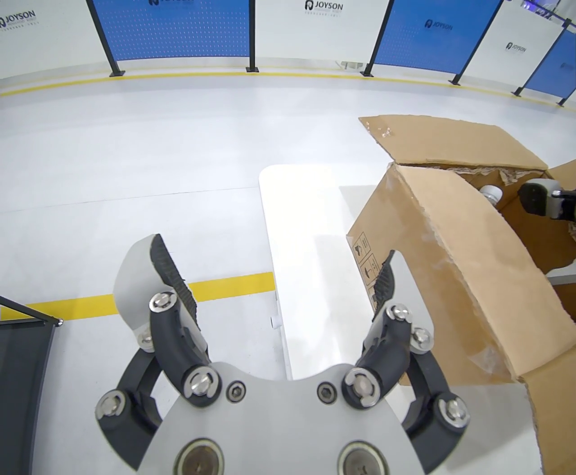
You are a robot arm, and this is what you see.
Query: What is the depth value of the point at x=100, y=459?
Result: 63 cm
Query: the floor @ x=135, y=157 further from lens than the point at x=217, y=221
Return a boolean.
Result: true
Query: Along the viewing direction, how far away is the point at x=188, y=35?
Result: 200 cm
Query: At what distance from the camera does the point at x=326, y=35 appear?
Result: 218 cm
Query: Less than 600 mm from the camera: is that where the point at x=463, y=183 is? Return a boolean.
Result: true
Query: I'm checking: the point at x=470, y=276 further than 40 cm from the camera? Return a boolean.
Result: false
